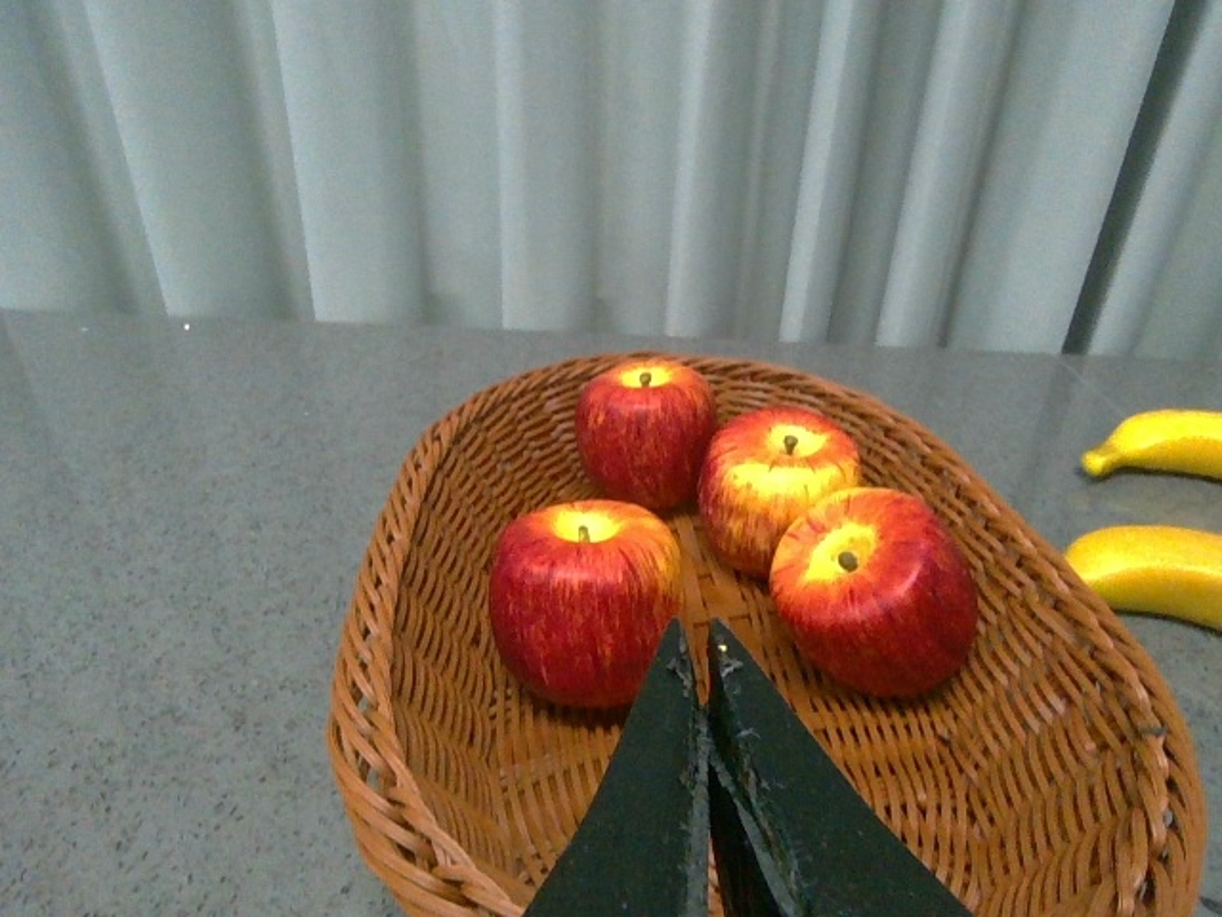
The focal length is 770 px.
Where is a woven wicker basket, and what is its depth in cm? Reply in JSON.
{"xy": [1041, 784], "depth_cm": 22.2}
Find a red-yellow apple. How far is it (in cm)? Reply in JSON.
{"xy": [774, 459], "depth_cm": 31.1}
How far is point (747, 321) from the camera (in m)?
0.683
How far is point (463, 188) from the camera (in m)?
0.647
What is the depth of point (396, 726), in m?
0.203
